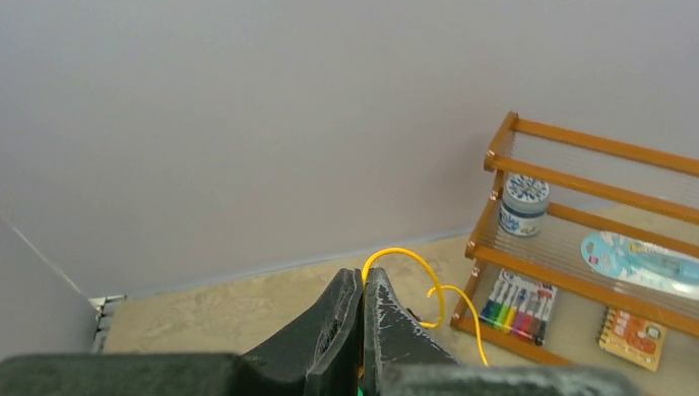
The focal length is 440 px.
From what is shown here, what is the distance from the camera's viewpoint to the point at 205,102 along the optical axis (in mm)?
587

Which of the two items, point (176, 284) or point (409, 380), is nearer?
point (409, 380)

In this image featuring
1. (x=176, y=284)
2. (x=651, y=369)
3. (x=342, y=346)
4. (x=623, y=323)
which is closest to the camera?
(x=342, y=346)

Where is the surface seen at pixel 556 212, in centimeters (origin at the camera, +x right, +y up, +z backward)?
(30.8, -2.2, -62.5)

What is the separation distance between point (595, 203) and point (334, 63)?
442 millimetres

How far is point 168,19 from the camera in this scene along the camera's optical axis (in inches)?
20.22

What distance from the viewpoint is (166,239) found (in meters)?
0.749

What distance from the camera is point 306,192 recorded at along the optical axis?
71.5cm

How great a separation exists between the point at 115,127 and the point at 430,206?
496 millimetres

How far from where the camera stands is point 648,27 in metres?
0.582

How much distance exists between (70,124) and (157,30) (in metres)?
0.181

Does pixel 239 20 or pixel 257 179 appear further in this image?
pixel 257 179

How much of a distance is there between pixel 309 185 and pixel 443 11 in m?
0.326

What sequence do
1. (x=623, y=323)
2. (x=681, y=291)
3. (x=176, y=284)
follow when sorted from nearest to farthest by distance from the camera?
(x=681, y=291), (x=623, y=323), (x=176, y=284)

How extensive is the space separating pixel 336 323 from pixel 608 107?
0.734 meters

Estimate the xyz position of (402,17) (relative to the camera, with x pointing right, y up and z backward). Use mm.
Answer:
(67, 223, -538)

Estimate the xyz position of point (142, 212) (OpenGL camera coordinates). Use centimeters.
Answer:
(-31.8, -2.3, -70.4)

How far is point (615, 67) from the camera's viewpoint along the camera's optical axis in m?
0.621

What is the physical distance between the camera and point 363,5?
523 millimetres

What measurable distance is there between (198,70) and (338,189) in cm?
27.4

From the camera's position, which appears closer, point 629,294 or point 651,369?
point 629,294

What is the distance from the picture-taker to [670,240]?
1.859ft

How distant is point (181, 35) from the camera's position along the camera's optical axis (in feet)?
1.727
